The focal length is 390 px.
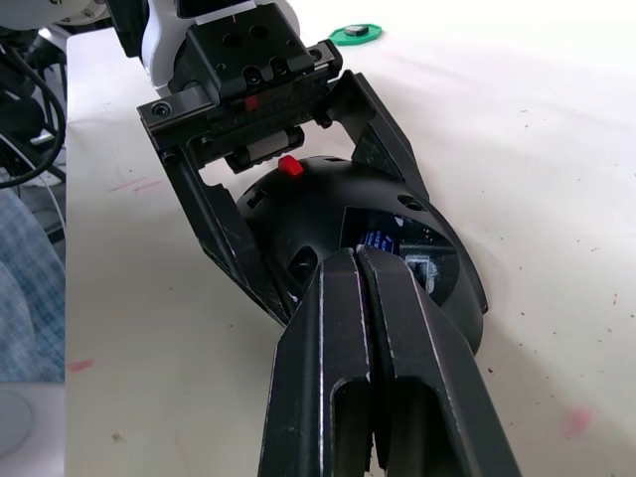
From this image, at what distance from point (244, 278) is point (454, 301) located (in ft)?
0.209

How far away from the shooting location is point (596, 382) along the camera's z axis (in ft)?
0.344

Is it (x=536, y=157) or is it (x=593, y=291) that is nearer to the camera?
(x=593, y=291)

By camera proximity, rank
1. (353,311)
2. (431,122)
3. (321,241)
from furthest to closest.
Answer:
(431,122), (321,241), (353,311)

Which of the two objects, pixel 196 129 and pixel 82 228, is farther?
pixel 82 228

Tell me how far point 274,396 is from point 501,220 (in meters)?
0.130

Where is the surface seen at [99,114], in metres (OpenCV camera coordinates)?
(-0.180, -0.100, 0.323)

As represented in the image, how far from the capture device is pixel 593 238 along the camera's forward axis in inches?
5.53

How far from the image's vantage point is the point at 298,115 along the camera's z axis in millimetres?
165

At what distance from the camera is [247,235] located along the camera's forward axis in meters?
0.127

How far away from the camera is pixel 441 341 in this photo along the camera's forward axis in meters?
0.062

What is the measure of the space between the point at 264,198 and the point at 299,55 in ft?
0.177

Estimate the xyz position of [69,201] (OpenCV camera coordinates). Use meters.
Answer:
(-0.145, -0.019, 0.227)

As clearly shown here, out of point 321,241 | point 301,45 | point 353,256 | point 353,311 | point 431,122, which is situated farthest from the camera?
point 431,122

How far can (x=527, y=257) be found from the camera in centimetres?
13.9

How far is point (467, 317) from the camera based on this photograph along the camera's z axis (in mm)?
114

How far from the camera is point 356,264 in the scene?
84mm

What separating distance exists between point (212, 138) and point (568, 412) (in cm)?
14.3

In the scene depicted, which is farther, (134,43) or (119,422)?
(134,43)

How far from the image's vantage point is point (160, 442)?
0.114 m

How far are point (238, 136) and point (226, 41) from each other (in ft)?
0.113

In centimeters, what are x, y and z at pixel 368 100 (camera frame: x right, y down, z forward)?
(2.1, -5.2, 15.2)
